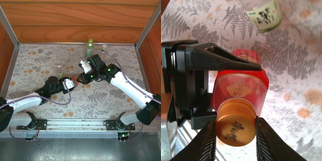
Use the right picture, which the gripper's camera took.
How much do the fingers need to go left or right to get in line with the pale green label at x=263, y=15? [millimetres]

right: 54mm

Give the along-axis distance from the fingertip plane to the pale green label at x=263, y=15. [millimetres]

192mm

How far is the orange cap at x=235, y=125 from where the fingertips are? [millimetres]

11mm

